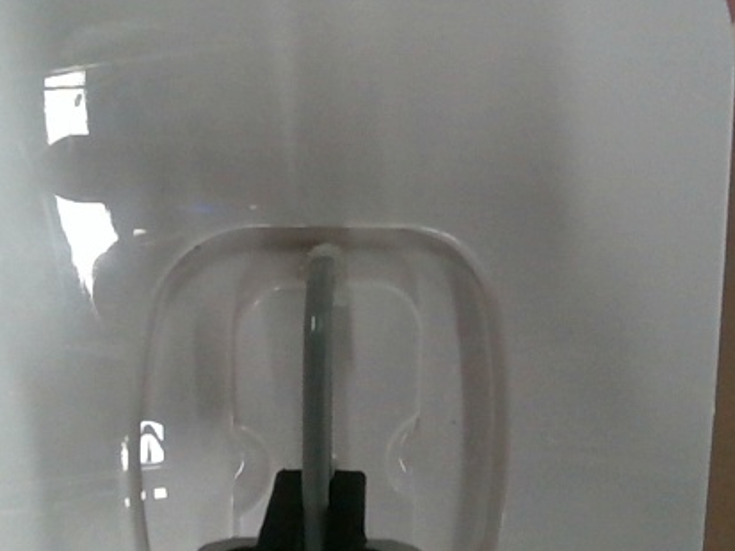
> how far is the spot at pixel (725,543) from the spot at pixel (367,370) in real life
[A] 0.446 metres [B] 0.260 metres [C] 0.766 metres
A
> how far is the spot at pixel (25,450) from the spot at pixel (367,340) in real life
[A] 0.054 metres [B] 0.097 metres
B
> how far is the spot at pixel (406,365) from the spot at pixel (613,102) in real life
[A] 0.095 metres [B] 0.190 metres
A
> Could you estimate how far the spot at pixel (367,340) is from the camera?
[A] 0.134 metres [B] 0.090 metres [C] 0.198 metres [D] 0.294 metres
C
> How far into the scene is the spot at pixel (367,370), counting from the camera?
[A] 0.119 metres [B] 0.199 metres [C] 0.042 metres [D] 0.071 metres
B
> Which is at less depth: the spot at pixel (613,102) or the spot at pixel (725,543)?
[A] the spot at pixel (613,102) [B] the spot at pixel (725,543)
A
